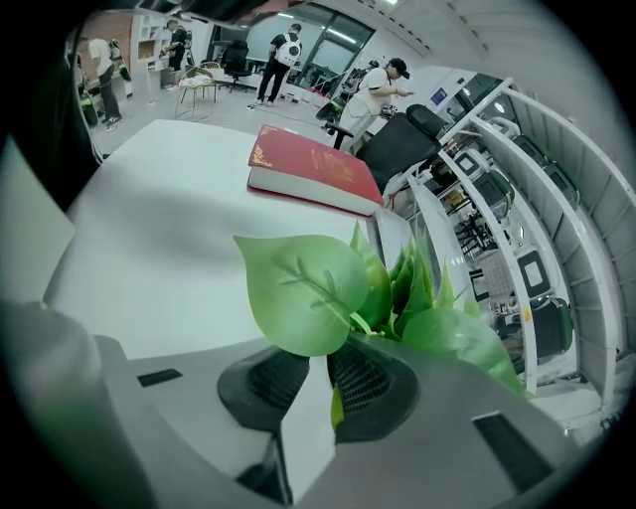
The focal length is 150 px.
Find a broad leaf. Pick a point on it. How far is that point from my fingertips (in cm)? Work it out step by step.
Where the fingertips would meet: at (311, 324), depth ≈ 10.7 cm
Broad leaf: at (307, 287), depth ≈ 7.8 cm
Forward = object depth - fingertip depth = 7.8 - 10.7 = -2.9 cm
Right of the fingertips ≈ 0.0 cm
Down from the fingertips ≈ -3.5 cm
Distance = √(forward² + right² + down²) = √((-2.9)² + 0.0² + (-3.5)²) = 4.5 cm
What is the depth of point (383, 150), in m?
0.945
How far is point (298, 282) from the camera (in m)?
0.077
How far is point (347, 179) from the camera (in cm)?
28.3
